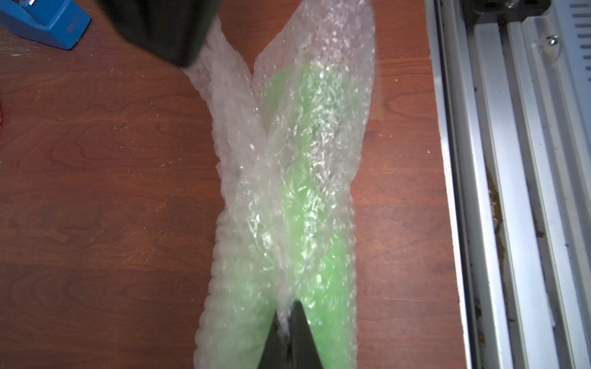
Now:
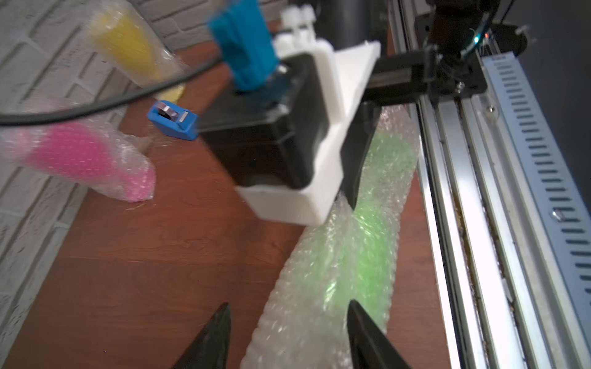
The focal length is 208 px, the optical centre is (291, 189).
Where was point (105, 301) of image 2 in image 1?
out of view
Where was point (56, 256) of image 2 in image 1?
out of view
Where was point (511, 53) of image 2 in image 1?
out of view
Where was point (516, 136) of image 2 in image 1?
[580, 85]
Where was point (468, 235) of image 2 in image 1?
[505, 229]
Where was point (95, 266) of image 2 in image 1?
out of view
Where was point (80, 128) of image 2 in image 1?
out of view
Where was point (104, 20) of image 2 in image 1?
out of view
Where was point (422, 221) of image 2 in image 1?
[444, 208]
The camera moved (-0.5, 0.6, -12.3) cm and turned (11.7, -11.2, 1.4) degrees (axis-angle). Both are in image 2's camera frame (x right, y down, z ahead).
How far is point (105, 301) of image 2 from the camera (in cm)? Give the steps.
In image 1: out of view, so can't triangulate
Estimated depth ≈ 36.6 cm
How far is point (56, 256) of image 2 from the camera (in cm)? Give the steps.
In image 1: out of view, so can't triangulate
Estimated depth ≈ 46.5 cm
